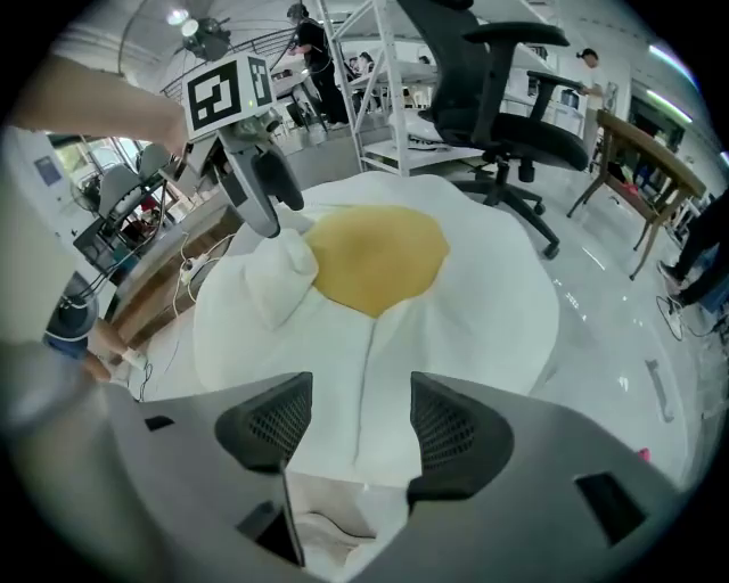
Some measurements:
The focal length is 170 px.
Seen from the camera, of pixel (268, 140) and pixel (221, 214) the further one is pixel (221, 214).
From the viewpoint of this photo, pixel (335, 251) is 44 cm away.
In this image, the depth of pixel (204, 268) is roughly 72 cm.
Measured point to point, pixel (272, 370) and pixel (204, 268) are 83 cm apart.
